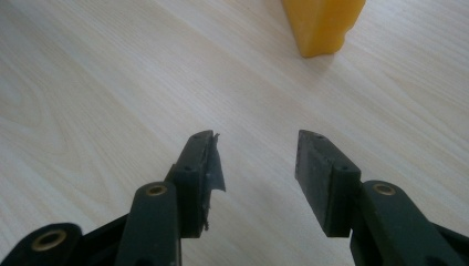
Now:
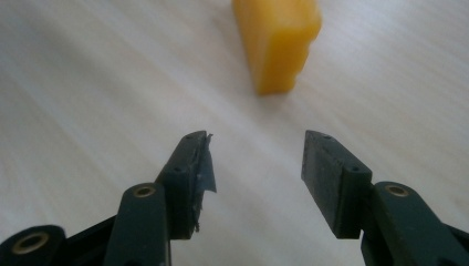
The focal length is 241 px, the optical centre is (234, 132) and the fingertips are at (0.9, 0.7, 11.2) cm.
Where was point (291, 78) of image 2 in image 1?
[340, 36]
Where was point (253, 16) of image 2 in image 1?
out of view
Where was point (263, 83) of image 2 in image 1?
[310, 45]
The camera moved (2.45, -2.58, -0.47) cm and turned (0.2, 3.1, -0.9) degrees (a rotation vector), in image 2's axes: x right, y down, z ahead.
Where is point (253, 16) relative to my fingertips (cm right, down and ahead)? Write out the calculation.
Match in image 1: out of view, so can't triangulate
Estimated depth: about 15.4 cm
Right of the camera = (x - centre x) * depth / focal length = (253 - 234) * 15.4 / 241 = 1.2 cm
Down from the camera = (y - centre y) * depth / focal length = (16 - 132) * 15.4 / 241 = -7.4 cm
From the fingertips = (right, down, depth) - fingertips = (1.2, -7.4, 15.4) - (0.9, 0.7, 11.2) = (0.3, -8.1, 4.2) cm
Between the fingers? no
